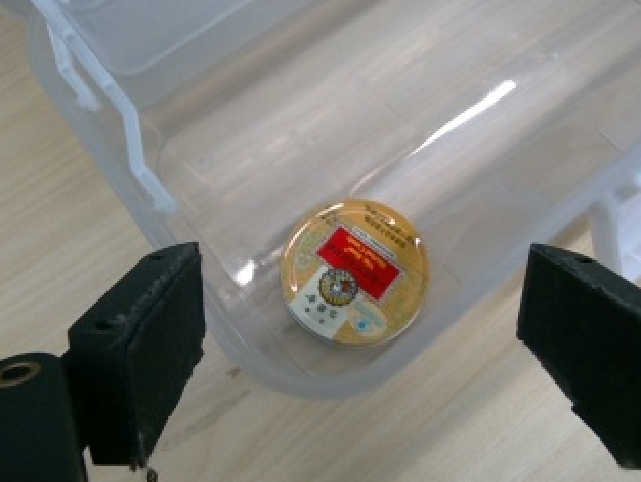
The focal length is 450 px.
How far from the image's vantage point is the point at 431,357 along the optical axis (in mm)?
218

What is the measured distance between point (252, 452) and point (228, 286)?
8.2cm

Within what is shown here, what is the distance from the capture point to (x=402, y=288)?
8.14 inches

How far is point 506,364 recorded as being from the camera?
0.215 meters

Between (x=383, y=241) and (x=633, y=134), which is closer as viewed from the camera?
(x=383, y=241)

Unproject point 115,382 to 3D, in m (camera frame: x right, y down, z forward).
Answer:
(-0.030, 0.021, 0.066)

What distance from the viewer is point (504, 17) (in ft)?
0.921

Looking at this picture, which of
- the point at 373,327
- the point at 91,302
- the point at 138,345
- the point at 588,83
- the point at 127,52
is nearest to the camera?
the point at 138,345

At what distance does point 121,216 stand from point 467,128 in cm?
20.4

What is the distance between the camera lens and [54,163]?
0.264m

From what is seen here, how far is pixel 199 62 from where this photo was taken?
28.2 cm

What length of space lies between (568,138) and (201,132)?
0.698 ft

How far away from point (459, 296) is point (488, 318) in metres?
0.018

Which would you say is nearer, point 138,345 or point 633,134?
point 138,345

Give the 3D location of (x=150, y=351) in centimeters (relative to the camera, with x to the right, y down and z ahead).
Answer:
(-2.8, 1.8, 7.2)

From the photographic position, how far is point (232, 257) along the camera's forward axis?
0.786ft

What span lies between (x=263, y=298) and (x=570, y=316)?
16.8 centimetres

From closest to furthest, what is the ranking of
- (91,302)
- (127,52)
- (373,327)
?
(373,327), (91,302), (127,52)

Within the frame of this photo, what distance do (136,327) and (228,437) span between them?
0.539 feet

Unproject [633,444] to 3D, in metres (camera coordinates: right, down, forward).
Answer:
(0.049, 0.032, 0.069)

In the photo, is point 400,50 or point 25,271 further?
point 400,50

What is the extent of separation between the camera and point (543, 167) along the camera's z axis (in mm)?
247

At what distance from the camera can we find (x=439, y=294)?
227 millimetres
